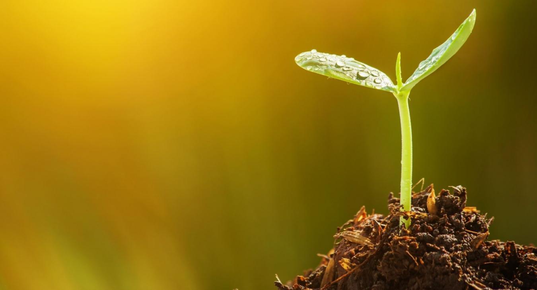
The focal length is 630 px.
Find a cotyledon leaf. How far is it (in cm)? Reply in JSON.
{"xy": [344, 70], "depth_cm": 15.1}
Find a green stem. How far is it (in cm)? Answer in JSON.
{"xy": [406, 154], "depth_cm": 15.4}
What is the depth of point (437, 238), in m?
0.155
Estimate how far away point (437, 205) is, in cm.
16.7
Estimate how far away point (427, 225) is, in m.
0.158
